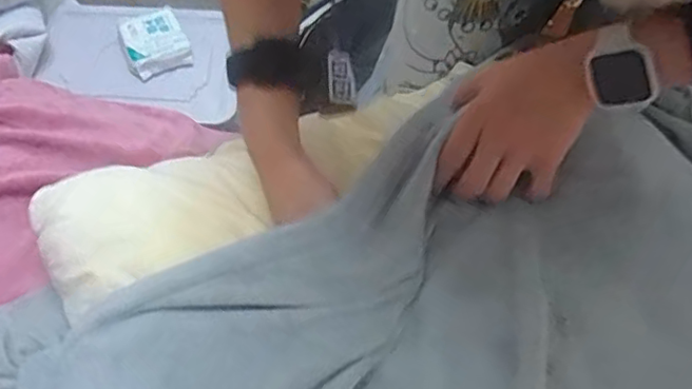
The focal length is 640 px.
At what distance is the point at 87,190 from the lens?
543mm

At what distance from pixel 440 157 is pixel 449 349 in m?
0.14

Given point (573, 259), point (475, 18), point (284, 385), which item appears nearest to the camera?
point (284, 385)

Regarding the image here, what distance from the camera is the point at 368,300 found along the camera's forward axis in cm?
46.1

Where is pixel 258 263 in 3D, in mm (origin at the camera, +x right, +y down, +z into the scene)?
(-64, 48, 450)

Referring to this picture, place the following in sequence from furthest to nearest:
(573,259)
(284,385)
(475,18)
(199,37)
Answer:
1. (199,37)
2. (475,18)
3. (573,259)
4. (284,385)

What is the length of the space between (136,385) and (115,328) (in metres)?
0.05

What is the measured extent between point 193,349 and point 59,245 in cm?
16.0

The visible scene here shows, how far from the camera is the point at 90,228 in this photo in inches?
20.12

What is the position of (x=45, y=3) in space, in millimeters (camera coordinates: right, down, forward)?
(-533, -340, 1046)

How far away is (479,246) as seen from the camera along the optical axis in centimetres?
50.1

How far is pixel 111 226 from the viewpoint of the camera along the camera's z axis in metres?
0.51

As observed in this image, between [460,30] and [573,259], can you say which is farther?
[460,30]

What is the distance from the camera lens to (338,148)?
55.9 centimetres

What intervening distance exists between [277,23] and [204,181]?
156mm

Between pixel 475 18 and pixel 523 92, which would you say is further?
pixel 475 18

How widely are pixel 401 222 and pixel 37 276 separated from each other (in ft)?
1.16

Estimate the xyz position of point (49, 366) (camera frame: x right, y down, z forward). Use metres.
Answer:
(-0.236, 0.137, 0.480)

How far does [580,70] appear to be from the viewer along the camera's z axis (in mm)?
487

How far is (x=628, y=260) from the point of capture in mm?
505

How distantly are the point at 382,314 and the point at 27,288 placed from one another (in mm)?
345

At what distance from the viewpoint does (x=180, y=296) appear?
46.5 cm

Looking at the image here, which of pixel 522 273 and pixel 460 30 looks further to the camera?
pixel 460 30
